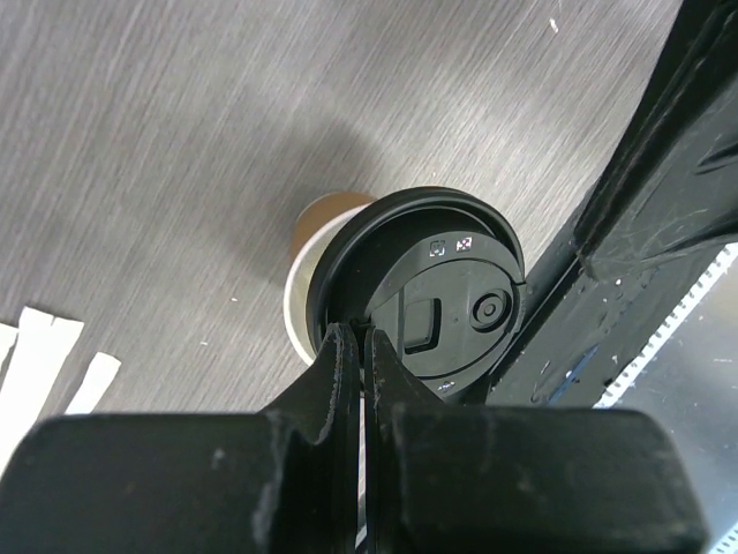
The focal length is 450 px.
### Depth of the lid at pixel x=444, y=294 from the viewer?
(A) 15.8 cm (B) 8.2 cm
(A)

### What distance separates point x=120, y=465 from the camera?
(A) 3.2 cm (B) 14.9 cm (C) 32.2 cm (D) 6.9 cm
(A)

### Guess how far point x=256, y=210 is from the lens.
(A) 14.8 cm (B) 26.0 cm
(B)

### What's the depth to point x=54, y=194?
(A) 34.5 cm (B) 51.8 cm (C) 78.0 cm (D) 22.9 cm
(D)

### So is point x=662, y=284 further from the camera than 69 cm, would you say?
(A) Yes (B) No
(B)

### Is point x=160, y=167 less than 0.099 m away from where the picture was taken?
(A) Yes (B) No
(B)

